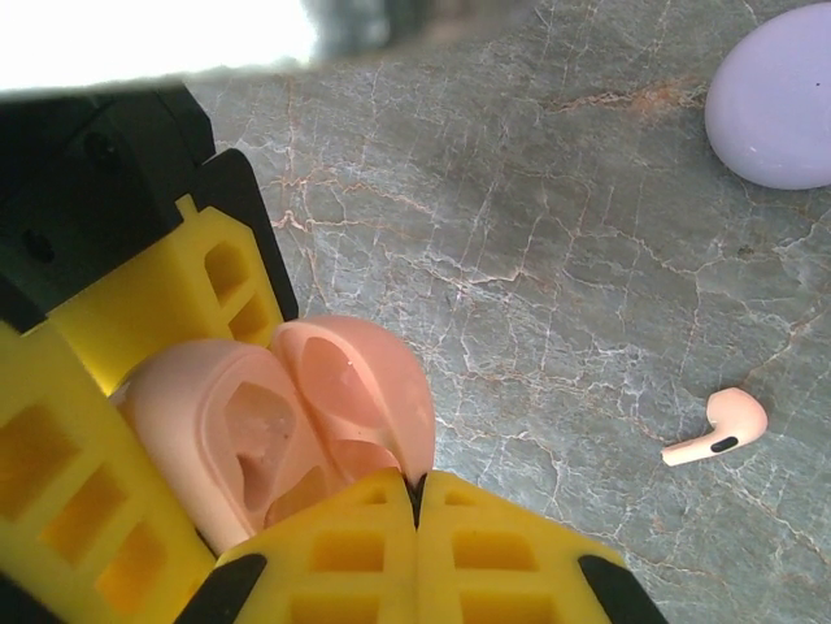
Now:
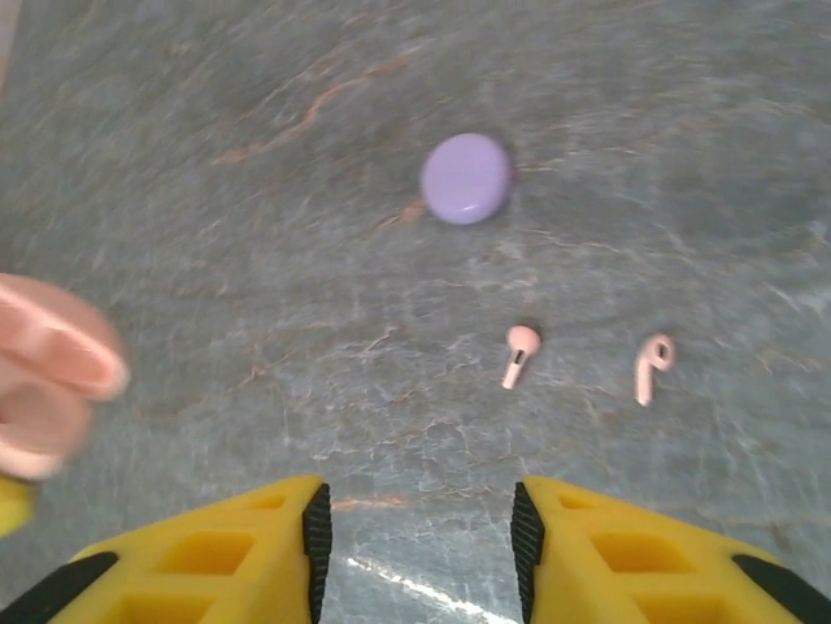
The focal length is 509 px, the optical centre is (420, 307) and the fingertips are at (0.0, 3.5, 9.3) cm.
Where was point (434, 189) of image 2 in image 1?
[730, 97]
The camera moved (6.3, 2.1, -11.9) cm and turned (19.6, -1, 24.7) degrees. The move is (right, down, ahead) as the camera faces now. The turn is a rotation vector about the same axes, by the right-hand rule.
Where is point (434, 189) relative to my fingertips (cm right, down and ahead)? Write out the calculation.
Match in image 1: (730, 97)
Lens distortion: small
Without the rotation = (730, 97) rotated by (-19.6, 1, -24.7) degrees = (637, 178)
Disparity in x = 637 - 434 = 203 px
Pixels from centre = 637 - 420 = 217 px
Depth = (focal length * move right - pixels from centre * move ahead) / disparity = (509 * 6.3 - 217 * (-11.9)) / 203 = (3206.7 - (-2582.3)) / 203 = 5789 / 203 = 28.5 cm
Right of the camera = (x - centre x) * depth / focal length = (434 - 420) * 28.5 / 509 = 0.8 cm
Down from the camera = (y - centre y) * depth / focal length = (189 - 307) * 28.5 / 509 = -6.6 cm
From the fingertips = (right, down, depth) - fingertips = (0.8, -6.6, 28.5) - (0.0, 3.5, 9.3) = (0.8, -10.1, 19.2) cm
Would closing now pinch that exact spot? no
